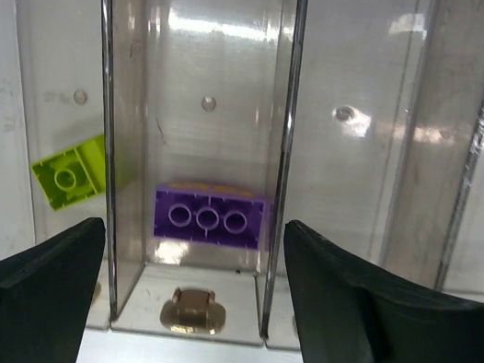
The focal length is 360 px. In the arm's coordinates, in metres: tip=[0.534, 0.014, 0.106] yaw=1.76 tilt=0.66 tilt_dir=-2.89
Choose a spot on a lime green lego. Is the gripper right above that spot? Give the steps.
Lime green lego: pixel (72, 175)
Spot straight below the gripper: (199, 193)
Offset right in the image ≈ -0.074 m
Offset up in the image ≈ 0.009 m
Image right, in the arm's axes = (cos(yaw), sin(yaw)) = (cos(1.76), sin(1.76)) = (-0.188, 0.982)
Image up, in the arm's axes = (-sin(yaw), cos(yaw)) = (-0.982, -0.188)
Move = offset right · image right + offset up · image up = -0.074 · (-0.188, 0.982) + 0.009 · (-0.982, -0.188) = (0.005, -0.074) m
New position = tip + move = (0.534, 0.014) + (0.005, -0.074) = (0.539, -0.060) m
Distance to move = √(0.005² + (-0.074)²) = 0.074 m
Lined up (within 0.02 m)? 0.074 ≥ 0.02, so no
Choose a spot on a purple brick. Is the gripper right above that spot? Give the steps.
Purple brick: pixel (204, 214)
Spot straight below the gripper: (199, 193)
Offset right in the image ≈ 0.003 m
Offset up in the image ≈ -0.013 m
Image right, in the arm's axes = (cos(yaw), sin(yaw)) = (cos(1.76), sin(1.76)) = (-0.188, 0.982)
Image up, in the arm's axes = (-sin(yaw), cos(yaw)) = (-0.982, -0.188)
Move = offset right · image right + offset up · image up = 0.003 · (-0.188, 0.982) + (-0.013) · (-0.982, -0.188) = (0.012, 0.005) m
New position = tip + move = (0.534, 0.014) + (0.012, 0.005) = (0.546, 0.019) m
Distance to move = √(0.012² + 0.005²) = 0.013 m
Lined up (within 0.02 m)? 0.013 < 0.02, so yes
